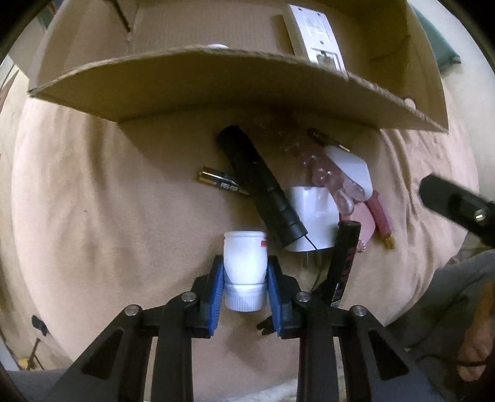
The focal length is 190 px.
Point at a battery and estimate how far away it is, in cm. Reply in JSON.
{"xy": [221, 181], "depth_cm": 12.2}
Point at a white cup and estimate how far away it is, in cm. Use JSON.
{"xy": [312, 216], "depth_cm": 11.5}
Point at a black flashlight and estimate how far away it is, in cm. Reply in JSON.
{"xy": [263, 186], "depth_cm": 11.2}
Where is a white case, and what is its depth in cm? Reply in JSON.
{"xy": [353, 168], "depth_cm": 12.6}
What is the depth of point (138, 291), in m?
0.107
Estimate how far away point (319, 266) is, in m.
0.133
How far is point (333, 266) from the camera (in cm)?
11.2
